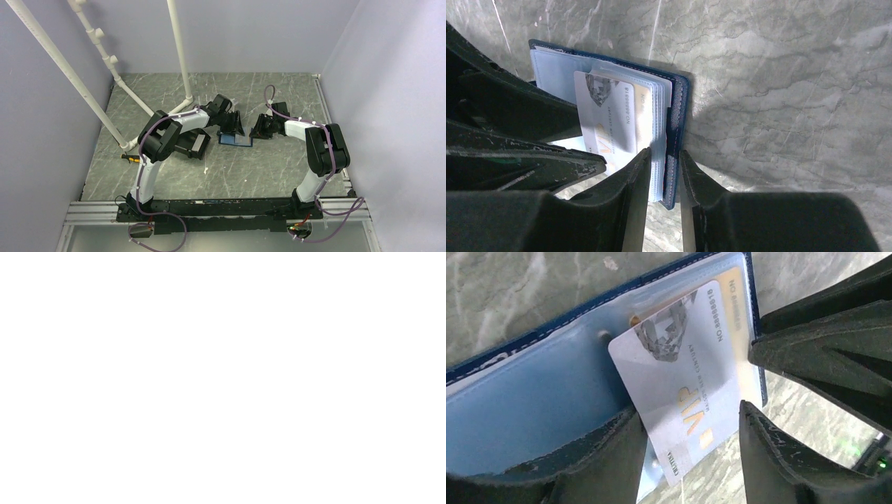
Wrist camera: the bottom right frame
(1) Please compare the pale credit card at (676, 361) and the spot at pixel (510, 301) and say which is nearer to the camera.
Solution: The spot at pixel (510, 301).
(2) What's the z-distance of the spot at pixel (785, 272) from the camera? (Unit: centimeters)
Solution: ~18.0 centimeters.
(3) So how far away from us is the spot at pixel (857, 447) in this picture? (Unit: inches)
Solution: ~14.6 inches.
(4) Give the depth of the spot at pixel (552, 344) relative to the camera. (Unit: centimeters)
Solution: ~11.9 centimeters.
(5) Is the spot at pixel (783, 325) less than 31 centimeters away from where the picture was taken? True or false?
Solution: True.
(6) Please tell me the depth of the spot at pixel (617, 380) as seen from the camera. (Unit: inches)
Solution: ~5.5 inches.
